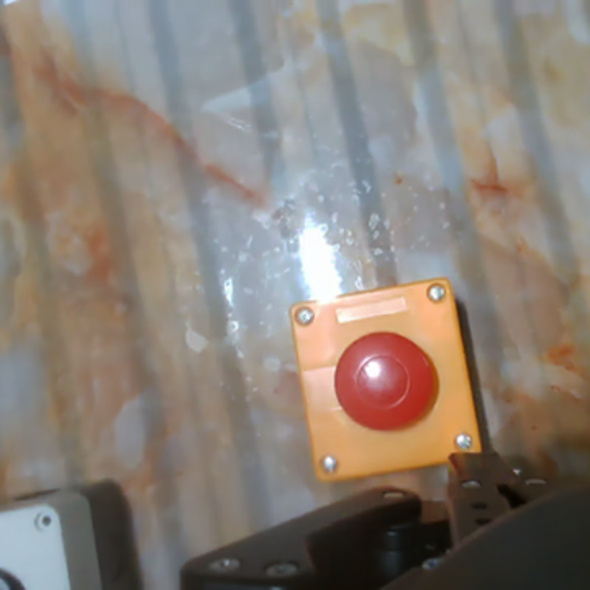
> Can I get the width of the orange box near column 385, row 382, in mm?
About 70 mm
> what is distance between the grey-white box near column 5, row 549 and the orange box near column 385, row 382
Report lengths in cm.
About 18.1 cm
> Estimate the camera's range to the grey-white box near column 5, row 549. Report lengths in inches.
About 12.6 in
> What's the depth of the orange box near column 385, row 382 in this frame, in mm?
About 297 mm
